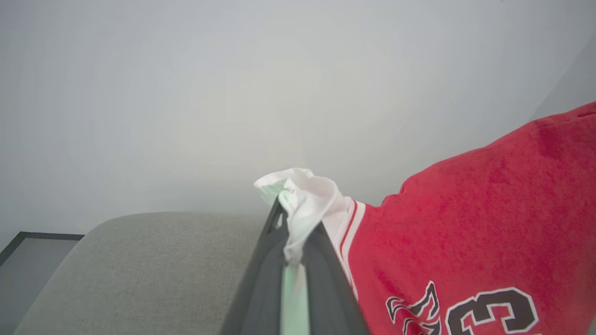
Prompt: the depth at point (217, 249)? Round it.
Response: 34 centimeters

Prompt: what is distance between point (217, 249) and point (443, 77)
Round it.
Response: 52 centimeters

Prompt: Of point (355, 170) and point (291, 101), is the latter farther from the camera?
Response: nope

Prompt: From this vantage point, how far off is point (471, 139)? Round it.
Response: 54 centimeters

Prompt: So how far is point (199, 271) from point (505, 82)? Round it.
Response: 66 centimeters

